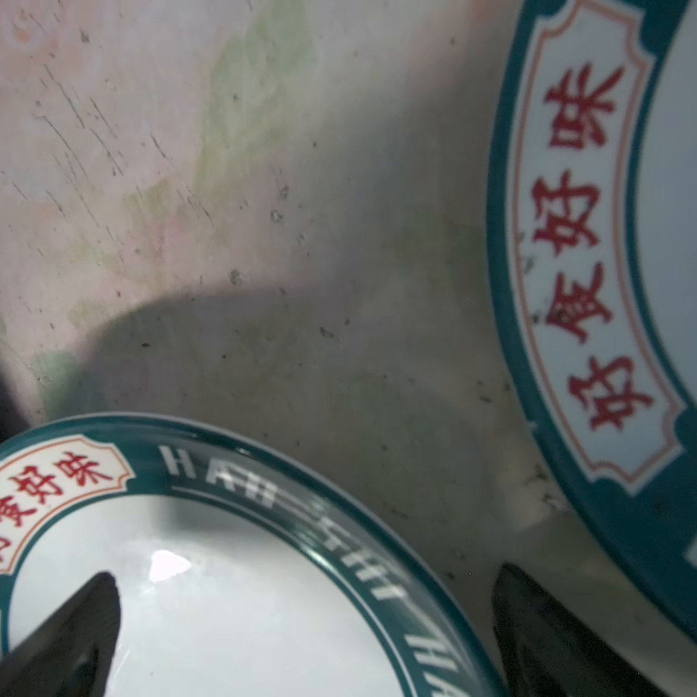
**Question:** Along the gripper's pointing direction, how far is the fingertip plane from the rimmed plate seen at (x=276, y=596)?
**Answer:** About 0.9 centimeters.

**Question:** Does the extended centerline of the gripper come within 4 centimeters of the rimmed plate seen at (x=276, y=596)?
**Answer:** yes

